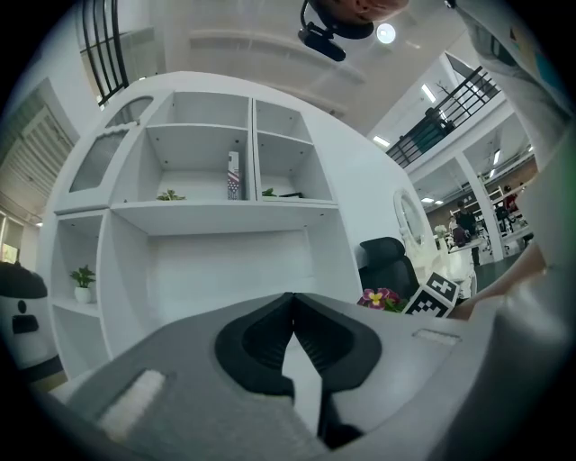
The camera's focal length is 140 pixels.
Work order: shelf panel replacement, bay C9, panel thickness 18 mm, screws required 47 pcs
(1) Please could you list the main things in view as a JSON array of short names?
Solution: ["white shelving unit", "potted plant", "black chair", "pink flowers", "black-and-white marker", "gripper", "balcony railing", "ceiling lights"]
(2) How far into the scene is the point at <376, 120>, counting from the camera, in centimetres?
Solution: The camera is 366.0 cm from the point at <376, 120>.
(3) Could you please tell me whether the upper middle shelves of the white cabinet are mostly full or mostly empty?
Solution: Mostly empty
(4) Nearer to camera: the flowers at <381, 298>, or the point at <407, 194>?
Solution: The flowers at <381, 298> is nearer the lens.
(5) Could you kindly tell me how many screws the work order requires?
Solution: 47 pcs
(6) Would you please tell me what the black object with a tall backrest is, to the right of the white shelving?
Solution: It is a black office chair.
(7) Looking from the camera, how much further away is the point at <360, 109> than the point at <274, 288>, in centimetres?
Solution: About 282.7 cm further away.
